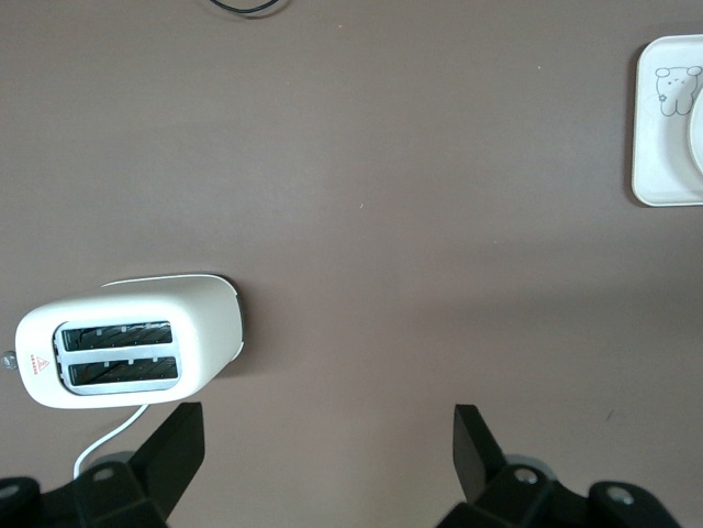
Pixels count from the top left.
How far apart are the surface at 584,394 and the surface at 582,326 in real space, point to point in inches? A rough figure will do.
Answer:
4 inches
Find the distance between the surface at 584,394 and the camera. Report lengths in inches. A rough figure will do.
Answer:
25 inches
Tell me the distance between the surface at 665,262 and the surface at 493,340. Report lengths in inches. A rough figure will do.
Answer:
10 inches
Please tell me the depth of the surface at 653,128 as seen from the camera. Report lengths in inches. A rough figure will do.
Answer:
23 inches
